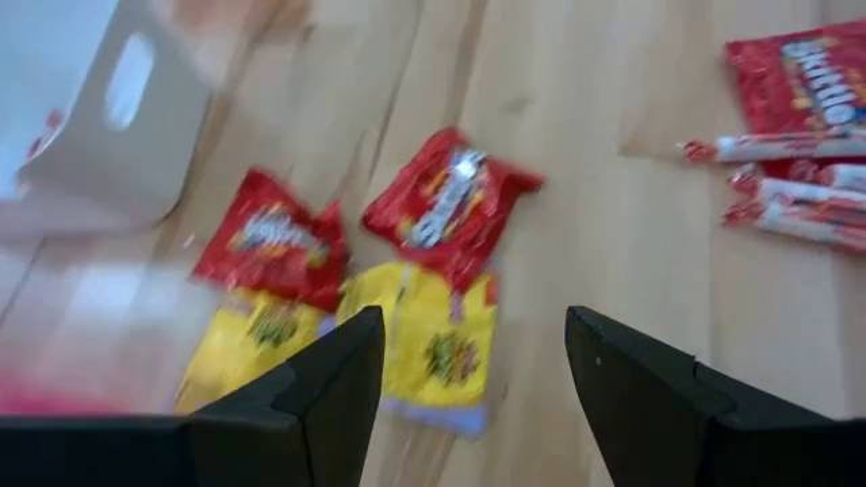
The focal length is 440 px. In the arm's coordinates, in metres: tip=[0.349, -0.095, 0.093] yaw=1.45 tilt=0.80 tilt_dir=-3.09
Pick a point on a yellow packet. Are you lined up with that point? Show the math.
Yellow packet: pixel (430, 351)
Spot straight below the gripper: (498, 380)
Offset right in the picture ≈ -0.030 m
Offset up in the picture ≈ 0.014 m
Picture right, in the arm's axes = (cos(yaw), sin(yaw)) = (cos(1.45), sin(1.45)) = (0.121, 0.993)
Picture up, in the arm's axes = (-sin(yaw), cos(yaw)) = (-0.993, 0.121)
Move = offset right × picture right + offset up × picture up = -0.030 × (0.121, 0.993) + 0.014 × (-0.993, 0.121) = (-0.018, -0.028) m
New position = tip + move = (0.349, -0.095) + (-0.018, -0.028) = (0.331, -0.123) m
Length of the move = √((-0.018)² + (-0.028)²) = 0.033 m
Lined up (within 0.02 m)? 0.033 ≥ 0.02, so no
